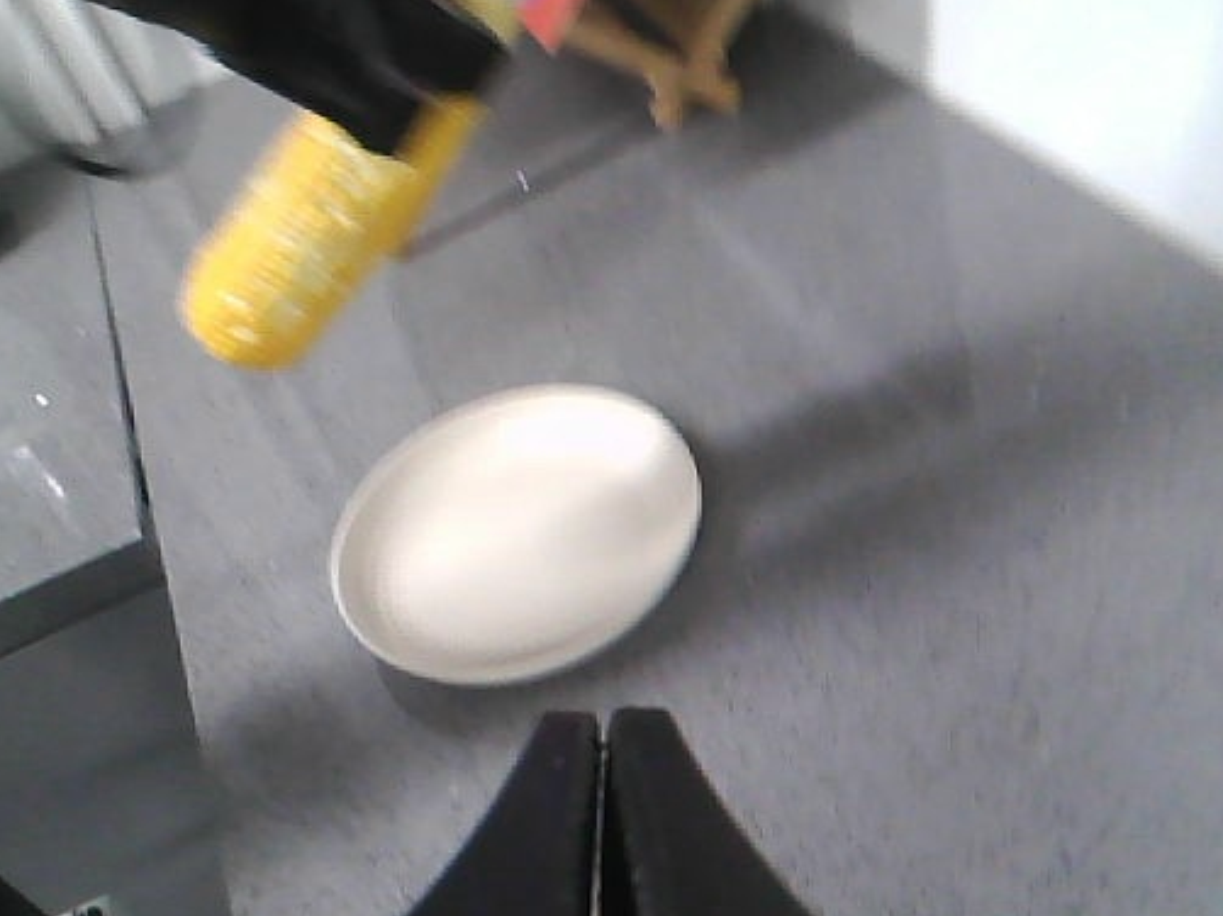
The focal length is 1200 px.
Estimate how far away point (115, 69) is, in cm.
111.3
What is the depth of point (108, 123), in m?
1.109
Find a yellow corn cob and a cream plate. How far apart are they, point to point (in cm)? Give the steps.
Yellow corn cob: at (325, 208), depth ~ 36.2 cm
Cream plate: at (525, 524), depth ~ 64.3 cm
Difference across the image ~ 11.0 cm
Depth difference = 64.3 - 36.2 = 28.1 cm
Distance = sqrt(difference across the image**2 + depth difference**2) = sqrt(11.0**2 + 28.1**2) = 30.2 cm
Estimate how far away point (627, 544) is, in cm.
61.5
